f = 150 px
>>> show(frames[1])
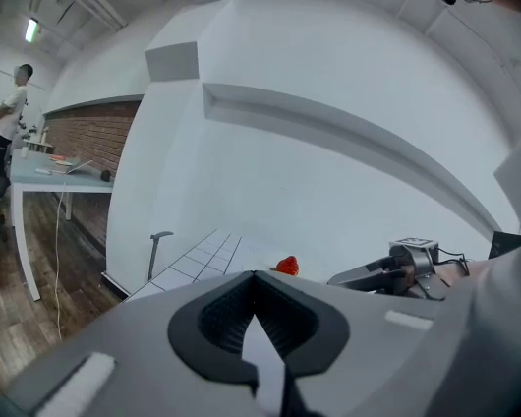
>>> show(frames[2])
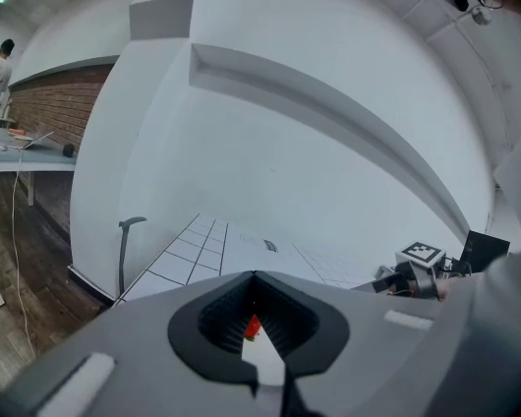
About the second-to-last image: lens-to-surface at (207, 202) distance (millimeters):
816
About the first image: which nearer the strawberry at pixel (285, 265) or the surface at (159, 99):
strawberry at pixel (285, 265)
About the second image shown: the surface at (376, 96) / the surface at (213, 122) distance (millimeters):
811
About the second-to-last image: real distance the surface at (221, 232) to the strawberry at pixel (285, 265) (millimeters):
481
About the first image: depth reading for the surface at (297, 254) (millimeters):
778
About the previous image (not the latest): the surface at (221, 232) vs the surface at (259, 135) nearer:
surface at (221, 232)
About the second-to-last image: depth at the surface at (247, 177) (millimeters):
781
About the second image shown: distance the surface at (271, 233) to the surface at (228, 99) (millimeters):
702
